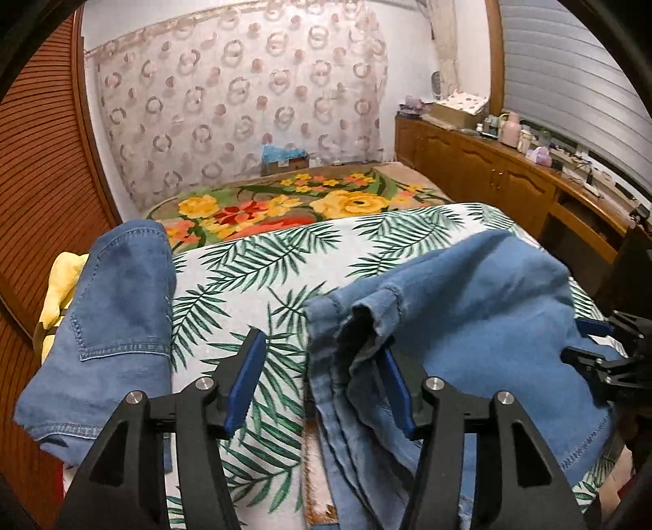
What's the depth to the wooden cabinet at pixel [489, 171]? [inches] About 43.8 in.
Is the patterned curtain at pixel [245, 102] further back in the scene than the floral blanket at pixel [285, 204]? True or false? True.
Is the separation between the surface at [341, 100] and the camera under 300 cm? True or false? True.
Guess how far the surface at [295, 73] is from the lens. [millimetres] About 1354 mm.
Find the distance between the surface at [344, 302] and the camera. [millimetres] About 120 mm.
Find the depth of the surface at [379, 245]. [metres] About 0.288 m.
